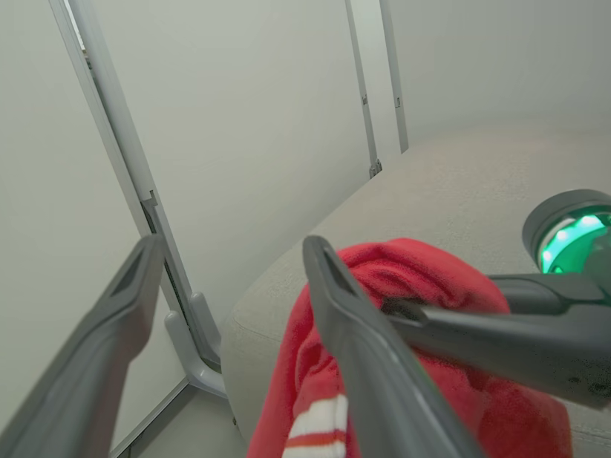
So how far away from us is the garment near [437, 269] in this picture? Give it in cm.
about 12.2cm
which is deeper pixel [114, 60] or pixel [162, 165]
pixel [162, 165]
How much farther into the scene does pixel [30, 304] lie than pixel [540, 332]? Give it in cm.
about 40.6cm
